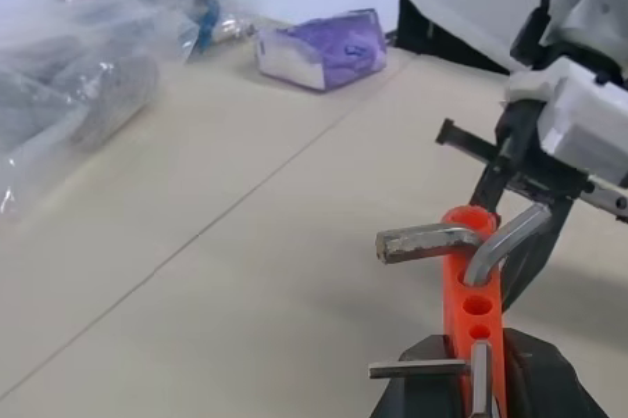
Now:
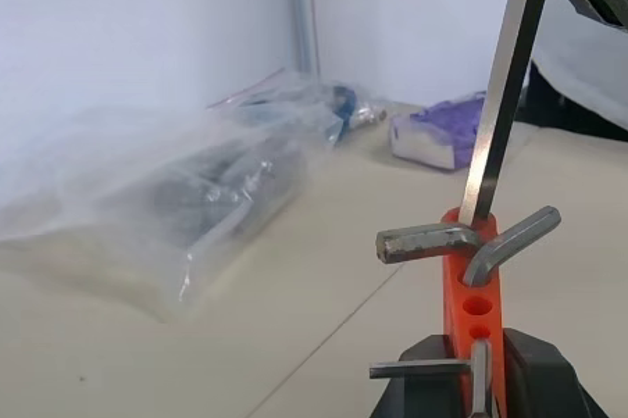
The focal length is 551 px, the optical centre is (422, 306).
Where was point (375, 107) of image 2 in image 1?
[242, 21]
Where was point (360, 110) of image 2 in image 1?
[224, 22]
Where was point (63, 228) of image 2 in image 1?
out of view
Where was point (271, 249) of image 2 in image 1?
[117, 162]
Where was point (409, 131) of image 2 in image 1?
[276, 46]
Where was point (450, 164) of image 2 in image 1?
[320, 84]
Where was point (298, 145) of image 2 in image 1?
[147, 50]
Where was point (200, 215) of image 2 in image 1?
[30, 119]
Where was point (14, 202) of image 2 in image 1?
out of view
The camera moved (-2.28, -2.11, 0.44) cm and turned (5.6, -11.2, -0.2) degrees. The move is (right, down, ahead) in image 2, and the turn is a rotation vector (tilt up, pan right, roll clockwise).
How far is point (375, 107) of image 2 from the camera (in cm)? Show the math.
Match in image 1: (242, 21)
Lens distortion: too large to triangulate
Estimated depth ≈ 71.5 cm
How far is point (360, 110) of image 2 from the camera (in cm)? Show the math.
Match in image 1: (224, 22)
Lens distortion: too large to triangulate
Estimated depth ≈ 69.2 cm
